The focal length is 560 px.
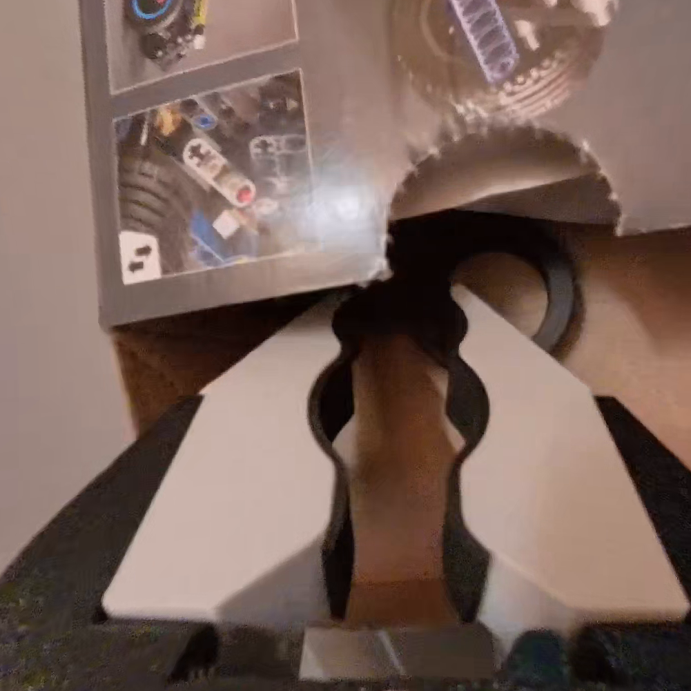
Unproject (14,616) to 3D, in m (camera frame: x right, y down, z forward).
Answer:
(-0.037, 0.031, 0.066)

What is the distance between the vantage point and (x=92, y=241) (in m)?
0.19

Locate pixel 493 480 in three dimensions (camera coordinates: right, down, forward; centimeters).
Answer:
(2.2, 1.9, 7.8)

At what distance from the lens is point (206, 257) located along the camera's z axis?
0.10 metres

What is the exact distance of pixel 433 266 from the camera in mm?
154

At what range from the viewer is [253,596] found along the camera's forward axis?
0.07 m

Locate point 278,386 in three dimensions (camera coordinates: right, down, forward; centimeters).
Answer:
(-1.1, 0.7, 10.0)

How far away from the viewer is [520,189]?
0.08m

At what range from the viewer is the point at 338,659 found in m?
0.16

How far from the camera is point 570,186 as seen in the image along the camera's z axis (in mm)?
82

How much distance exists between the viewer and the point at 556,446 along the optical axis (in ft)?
0.27

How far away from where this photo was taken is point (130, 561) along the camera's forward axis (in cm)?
7.1
